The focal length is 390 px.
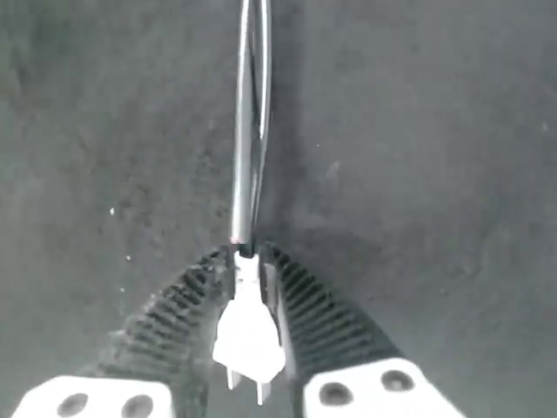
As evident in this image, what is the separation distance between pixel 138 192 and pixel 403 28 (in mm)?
94

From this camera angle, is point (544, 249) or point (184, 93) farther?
point (544, 249)

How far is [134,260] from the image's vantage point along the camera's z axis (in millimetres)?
138

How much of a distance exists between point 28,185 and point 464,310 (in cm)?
15.9

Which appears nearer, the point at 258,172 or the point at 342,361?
the point at 342,361

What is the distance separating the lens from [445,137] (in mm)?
124

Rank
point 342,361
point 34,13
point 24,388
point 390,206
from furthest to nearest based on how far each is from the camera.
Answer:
point 24,388 > point 390,206 > point 34,13 > point 342,361

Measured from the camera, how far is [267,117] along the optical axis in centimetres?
11.7

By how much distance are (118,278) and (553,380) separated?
7.16 inches

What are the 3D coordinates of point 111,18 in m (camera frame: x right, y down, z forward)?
(-0.045, -0.051, 0.109)

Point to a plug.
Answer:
(249, 335)

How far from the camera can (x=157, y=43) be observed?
0.367ft

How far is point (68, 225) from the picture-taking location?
0.13 meters

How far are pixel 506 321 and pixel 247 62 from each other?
135 mm

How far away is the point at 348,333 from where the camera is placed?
0.296 ft

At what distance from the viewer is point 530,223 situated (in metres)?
0.14

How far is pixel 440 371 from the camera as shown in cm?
16.1

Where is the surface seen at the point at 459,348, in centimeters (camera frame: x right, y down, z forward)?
(7.4, 5.8, 15.7)
